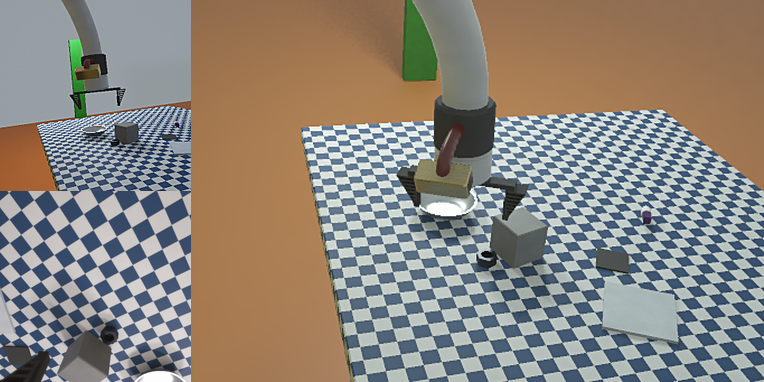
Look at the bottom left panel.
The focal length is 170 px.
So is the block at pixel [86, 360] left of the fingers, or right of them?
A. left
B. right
A
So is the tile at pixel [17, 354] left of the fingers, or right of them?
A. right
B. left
B
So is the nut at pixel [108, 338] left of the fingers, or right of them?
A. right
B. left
B
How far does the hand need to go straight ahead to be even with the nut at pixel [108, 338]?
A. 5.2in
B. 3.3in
A
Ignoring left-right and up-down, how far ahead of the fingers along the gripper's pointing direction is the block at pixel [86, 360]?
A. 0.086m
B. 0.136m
A
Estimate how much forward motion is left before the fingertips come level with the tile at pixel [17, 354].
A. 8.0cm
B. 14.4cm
B
